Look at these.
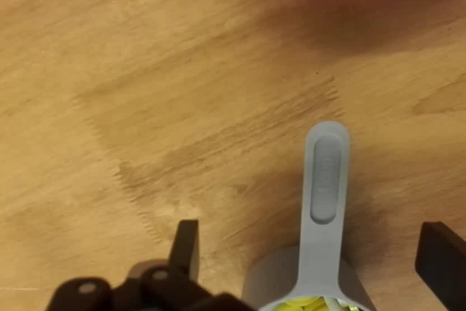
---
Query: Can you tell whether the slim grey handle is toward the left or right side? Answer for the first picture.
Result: Right
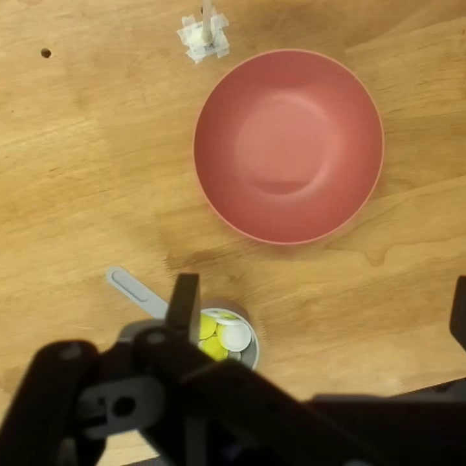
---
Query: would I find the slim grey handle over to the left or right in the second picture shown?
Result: Left
